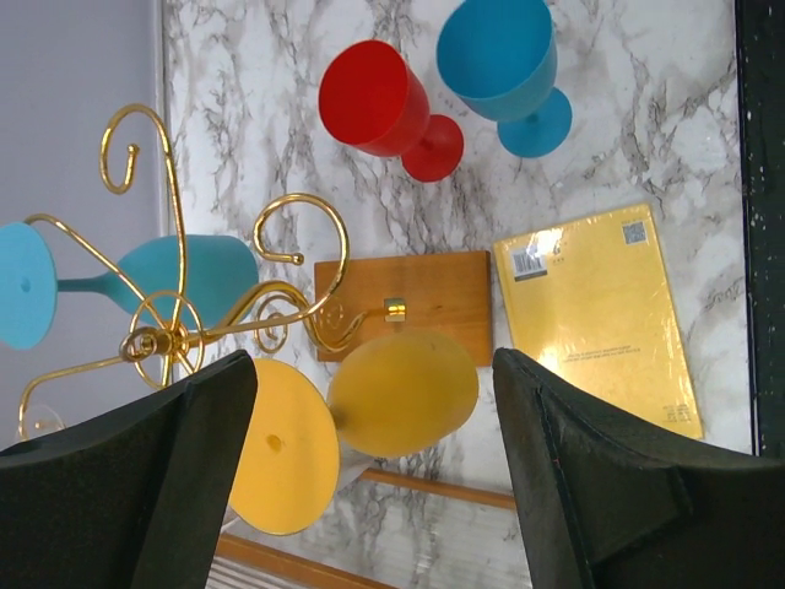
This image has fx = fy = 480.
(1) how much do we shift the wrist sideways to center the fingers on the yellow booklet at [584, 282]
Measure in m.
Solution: Right: 0.188 m.
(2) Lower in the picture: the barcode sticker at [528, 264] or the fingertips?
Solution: The fingertips.
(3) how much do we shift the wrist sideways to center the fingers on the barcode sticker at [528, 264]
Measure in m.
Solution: Right: 0.140 m.
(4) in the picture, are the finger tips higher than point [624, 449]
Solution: Yes.
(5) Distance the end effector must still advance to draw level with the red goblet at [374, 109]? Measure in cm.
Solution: 31.3 cm.
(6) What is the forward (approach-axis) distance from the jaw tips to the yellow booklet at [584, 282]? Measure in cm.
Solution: 22.3 cm.
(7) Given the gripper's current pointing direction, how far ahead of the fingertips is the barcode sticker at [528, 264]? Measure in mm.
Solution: 253 mm.
